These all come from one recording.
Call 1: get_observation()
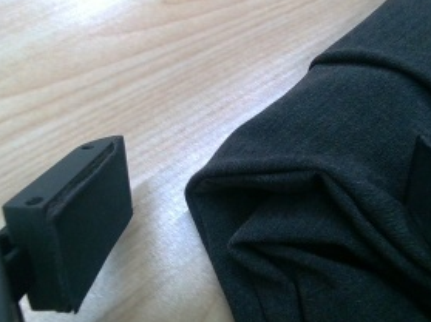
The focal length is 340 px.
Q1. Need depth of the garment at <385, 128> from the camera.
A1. Its depth is about 9.2 centimetres.

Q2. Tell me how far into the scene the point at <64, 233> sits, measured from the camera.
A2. Close to 6.9 centimetres.

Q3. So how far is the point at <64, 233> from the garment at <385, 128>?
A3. Straight line: 8.5 centimetres.

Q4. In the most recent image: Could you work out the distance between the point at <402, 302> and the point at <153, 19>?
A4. Close to 13.6 centimetres.

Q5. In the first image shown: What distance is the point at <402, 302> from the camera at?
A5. Around 8.0 centimetres.

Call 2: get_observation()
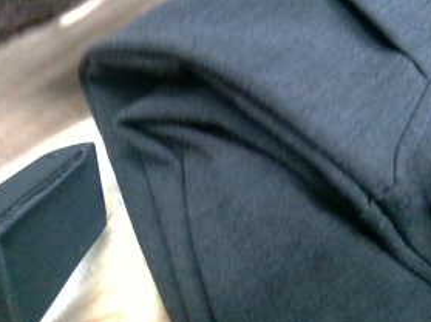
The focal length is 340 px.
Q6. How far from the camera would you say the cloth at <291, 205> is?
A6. That's 9.1 centimetres.

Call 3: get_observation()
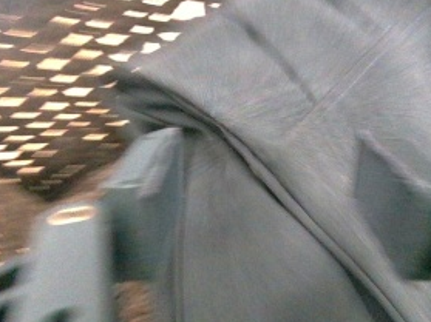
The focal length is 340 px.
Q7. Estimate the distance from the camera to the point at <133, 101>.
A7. Close to 18.1 centimetres.

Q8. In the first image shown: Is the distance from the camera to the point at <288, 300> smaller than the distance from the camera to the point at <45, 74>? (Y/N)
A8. Y

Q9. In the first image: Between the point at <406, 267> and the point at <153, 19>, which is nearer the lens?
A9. The point at <406, 267> is the nearer one.

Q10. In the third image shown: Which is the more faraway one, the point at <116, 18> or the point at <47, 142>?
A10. I think the point at <47, 142>.

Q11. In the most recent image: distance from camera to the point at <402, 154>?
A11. The depth is 8.5 centimetres.

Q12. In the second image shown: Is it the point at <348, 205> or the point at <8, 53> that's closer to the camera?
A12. The point at <348, 205>, it seems.

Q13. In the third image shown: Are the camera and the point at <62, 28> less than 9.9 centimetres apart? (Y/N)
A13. N

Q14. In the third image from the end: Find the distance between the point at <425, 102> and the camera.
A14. That's 9.7 centimetres.

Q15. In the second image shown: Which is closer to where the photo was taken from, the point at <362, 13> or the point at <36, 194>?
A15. Looks like the point at <36, 194>.

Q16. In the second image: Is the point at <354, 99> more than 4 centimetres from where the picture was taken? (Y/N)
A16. Y

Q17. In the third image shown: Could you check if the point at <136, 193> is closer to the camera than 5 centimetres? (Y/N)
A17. N

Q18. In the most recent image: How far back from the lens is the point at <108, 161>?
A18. The point at <108, 161> sits about 21.8 centimetres away.

